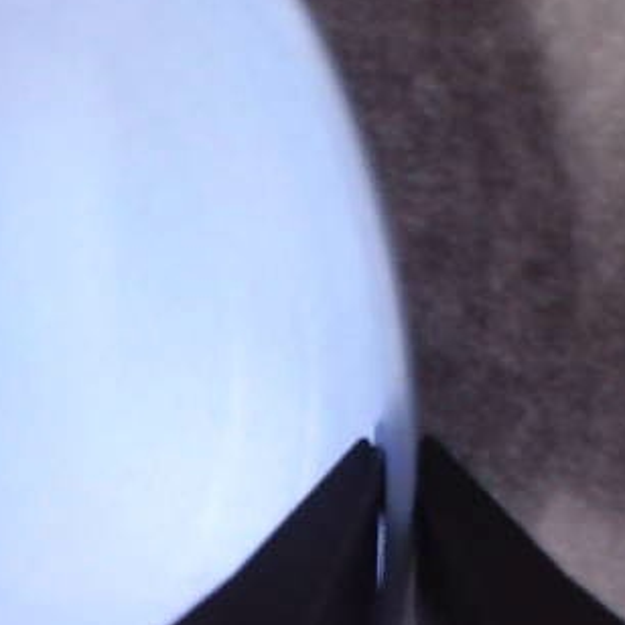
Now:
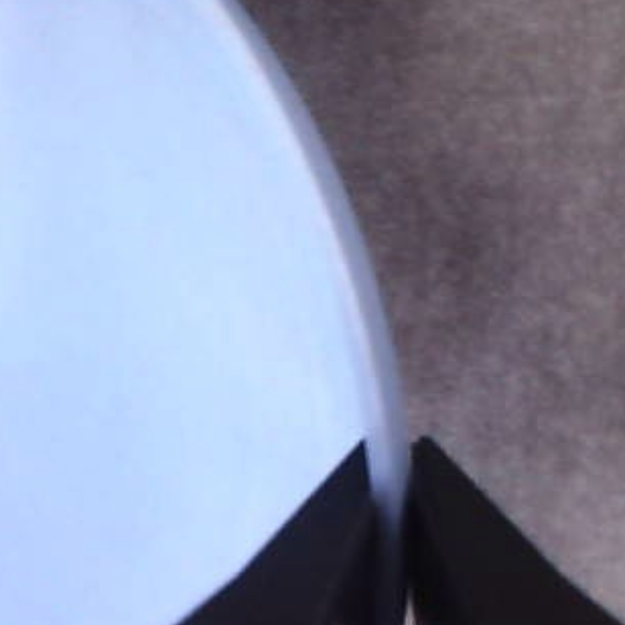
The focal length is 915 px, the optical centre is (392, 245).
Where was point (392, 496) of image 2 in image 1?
on the gripper
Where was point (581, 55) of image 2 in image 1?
out of view
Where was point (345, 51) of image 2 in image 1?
out of view
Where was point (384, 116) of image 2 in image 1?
out of view
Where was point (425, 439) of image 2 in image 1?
on the gripper
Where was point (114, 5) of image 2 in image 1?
out of view
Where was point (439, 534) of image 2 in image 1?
on the gripper
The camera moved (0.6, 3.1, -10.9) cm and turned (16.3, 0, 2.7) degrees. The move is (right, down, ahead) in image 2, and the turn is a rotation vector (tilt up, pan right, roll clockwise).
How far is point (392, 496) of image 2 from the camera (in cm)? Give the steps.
Match in image 1: it moves with the camera, so can't triangulate
Estimated depth ≈ 10.6 cm
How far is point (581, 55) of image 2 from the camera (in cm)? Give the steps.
Match in image 1: out of view, so can't triangulate
Estimated depth ≈ 21.3 cm
